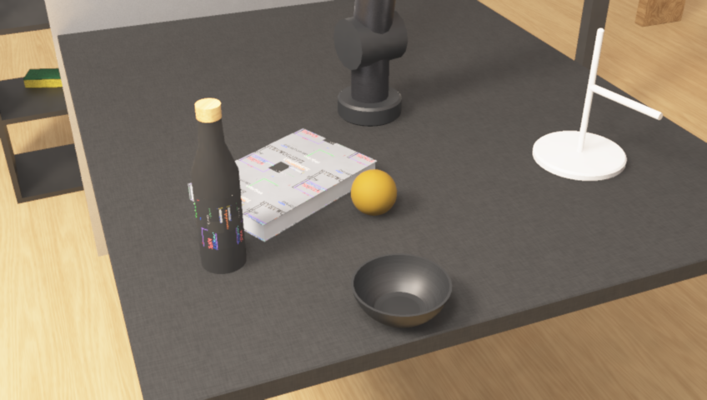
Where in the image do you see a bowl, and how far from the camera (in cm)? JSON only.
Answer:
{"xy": [401, 289], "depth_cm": 101.5}

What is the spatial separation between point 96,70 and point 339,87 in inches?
19.47

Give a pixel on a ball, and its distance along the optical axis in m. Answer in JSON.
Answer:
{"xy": [373, 192], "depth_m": 1.126}

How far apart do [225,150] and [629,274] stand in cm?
54.6

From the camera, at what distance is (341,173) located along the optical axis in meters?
1.21

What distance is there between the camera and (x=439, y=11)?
6.268 ft

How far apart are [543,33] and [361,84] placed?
7.462 ft

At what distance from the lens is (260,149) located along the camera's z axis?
4.190 ft

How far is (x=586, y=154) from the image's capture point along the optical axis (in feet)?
4.25

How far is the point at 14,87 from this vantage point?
2345mm

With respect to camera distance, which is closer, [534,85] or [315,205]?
[315,205]

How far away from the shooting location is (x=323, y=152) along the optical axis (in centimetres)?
127.1

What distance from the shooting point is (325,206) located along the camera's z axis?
3.903ft

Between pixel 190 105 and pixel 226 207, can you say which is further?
pixel 190 105

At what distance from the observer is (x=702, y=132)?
2.69 meters

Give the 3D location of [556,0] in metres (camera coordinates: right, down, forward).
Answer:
(0.966, -0.950, 3.826)

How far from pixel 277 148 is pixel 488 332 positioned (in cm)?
47.6

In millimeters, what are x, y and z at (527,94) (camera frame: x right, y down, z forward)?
(328, -199, 1519)

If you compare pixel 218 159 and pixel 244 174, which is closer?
pixel 218 159
